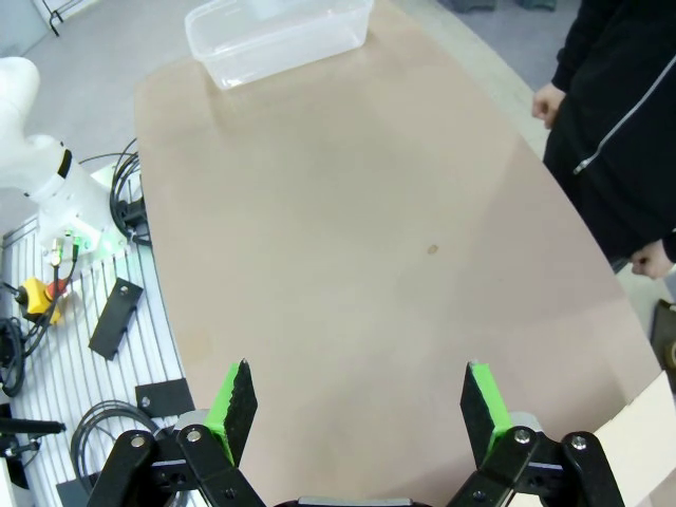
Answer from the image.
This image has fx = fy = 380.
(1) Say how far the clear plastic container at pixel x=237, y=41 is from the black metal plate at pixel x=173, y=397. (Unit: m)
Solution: 0.707m.
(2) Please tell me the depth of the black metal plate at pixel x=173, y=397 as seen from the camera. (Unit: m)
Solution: 0.564m.
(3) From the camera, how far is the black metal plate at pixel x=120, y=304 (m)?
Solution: 0.627m.
